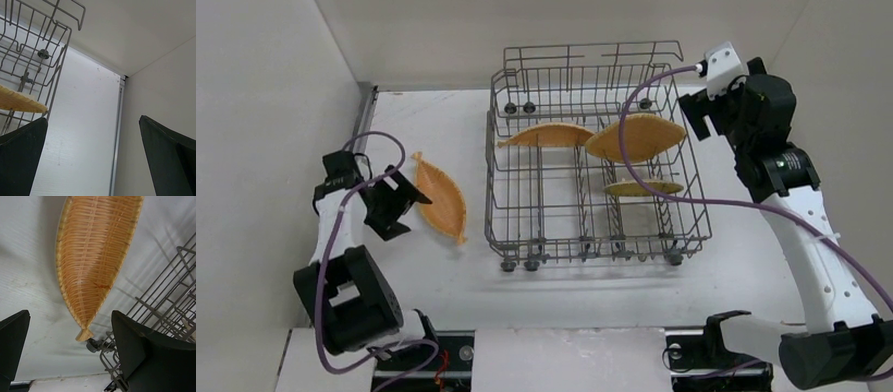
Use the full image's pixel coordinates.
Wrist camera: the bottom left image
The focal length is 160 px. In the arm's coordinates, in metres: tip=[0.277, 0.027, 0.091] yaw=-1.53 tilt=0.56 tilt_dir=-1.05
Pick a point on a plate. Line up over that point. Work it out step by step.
Plate: pixel (94, 257)
Going straight down, the gripper lands at: (42, 275)
Error right in the image: about 0.076 m
Error up in the image: about 0.012 m
Image right, in the arm's axes = (cos(yaw), sin(yaw)) = (cos(-1.53), sin(-1.53)) = (0.041, -0.999)
Image up, in the arm's axes = (-sin(yaw), cos(yaw)) = (0.999, 0.041)
Move = error right * image right + error up * image up = 0.076 * (0.041, -0.999) + 0.012 * (0.999, 0.041) = (0.015, -0.075) m
Goal = tip + move = (0.277, 0.027) + (0.015, -0.075) = (0.292, -0.048) m
Distance to move = sqrt(0.015^2 + (-0.075)^2) = 0.076 m
Lined up before the move (within 0.02 m)? 0.076 >= 0.02, so no
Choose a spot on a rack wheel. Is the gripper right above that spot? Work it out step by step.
Rack wheel: pixel (94, 345)
Going straight down, the gripper lands at: (42, 275)
Error right in the image: about 0.083 m
Error up in the image: about -0.187 m
Image right, in the arm's axes = (cos(yaw), sin(yaw)) = (cos(-1.53), sin(-1.53)) = (0.041, -0.999)
Image up, in the arm's axes = (-sin(yaw), cos(yaw)) = (0.999, 0.041)
Move = error right * image right + error up * image up = 0.083 * (0.041, -0.999) + (-0.187) * (0.999, 0.041) = (-0.183, -0.091) m
Goal = tip + move = (0.277, 0.027) + (-0.183, -0.091) = (0.094, -0.064) m
Distance to move = sqrt((-0.183)^2 + (-0.091)^2) = 0.204 m
Lined up (within 0.02 m)? 0.204 >= 0.02, so no
